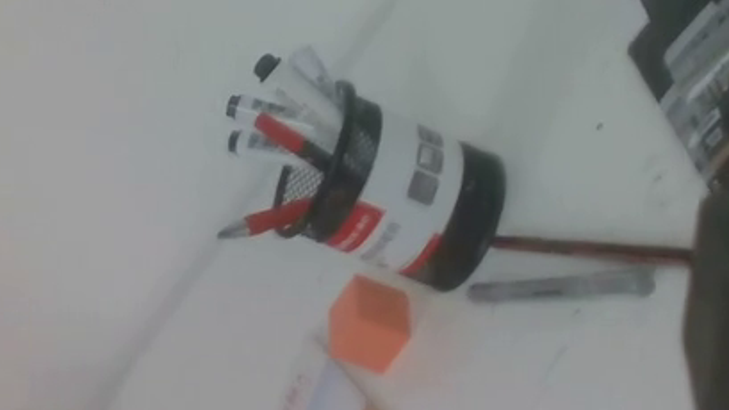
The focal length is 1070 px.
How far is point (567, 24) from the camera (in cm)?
60.9
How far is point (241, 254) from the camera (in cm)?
104.0
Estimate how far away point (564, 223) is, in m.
0.524
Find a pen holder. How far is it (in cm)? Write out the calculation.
Pixel: (409, 198)
Opposite edges: (328, 166), (489, 245)
Size in the image = √((489 − 328)² + (245 − 166)²) = 179 px
Real size ≈ 10.1 cm
Distance from the camera = focal length × real size / size in the image = 1070 × 10.1 / 179 = 60.4 cm
